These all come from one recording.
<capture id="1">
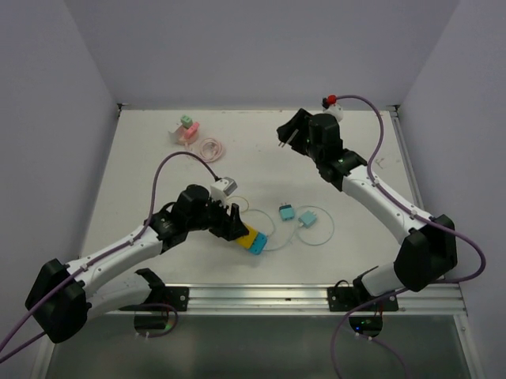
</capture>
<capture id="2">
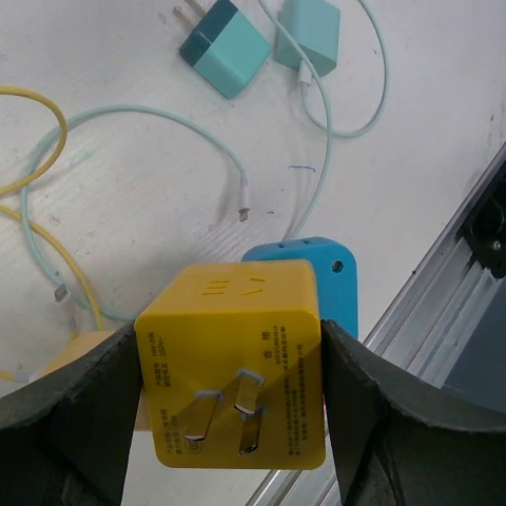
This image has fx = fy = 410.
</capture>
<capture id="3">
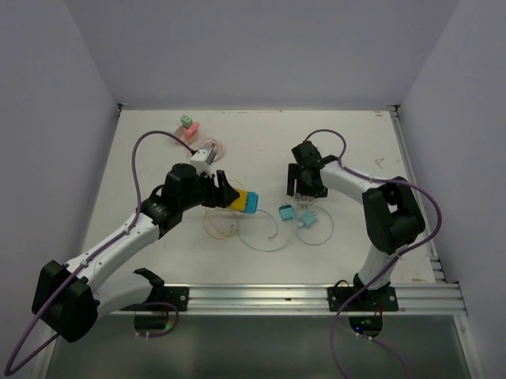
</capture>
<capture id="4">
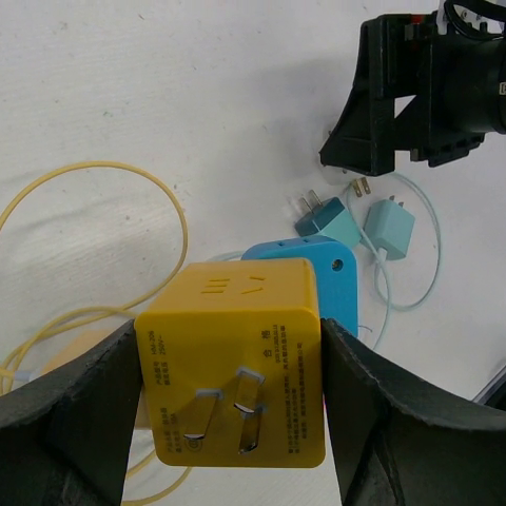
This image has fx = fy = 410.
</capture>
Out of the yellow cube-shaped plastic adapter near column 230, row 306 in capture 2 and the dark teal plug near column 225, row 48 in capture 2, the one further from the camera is the dark teal plug.
